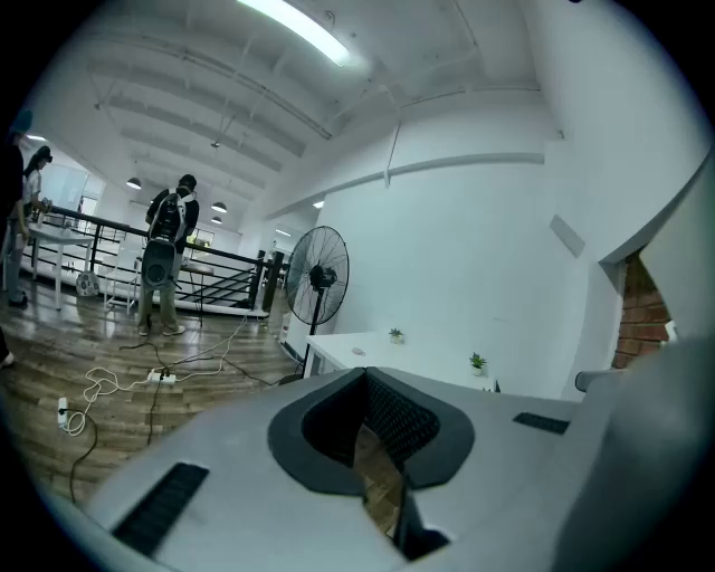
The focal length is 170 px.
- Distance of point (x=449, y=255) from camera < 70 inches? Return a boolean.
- True
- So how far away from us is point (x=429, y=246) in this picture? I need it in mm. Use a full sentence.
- The distance between the lens and point (x=429, y=246) is 1057 millimeters.
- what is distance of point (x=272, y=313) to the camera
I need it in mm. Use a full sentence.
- Measured from the camera, point (x=272, y=313) is 2890 millimeters away.
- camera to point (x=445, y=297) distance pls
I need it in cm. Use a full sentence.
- The camera is separated from point (x=445, y=297) by 94.2 centimeters.
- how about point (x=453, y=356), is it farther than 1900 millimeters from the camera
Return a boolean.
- False
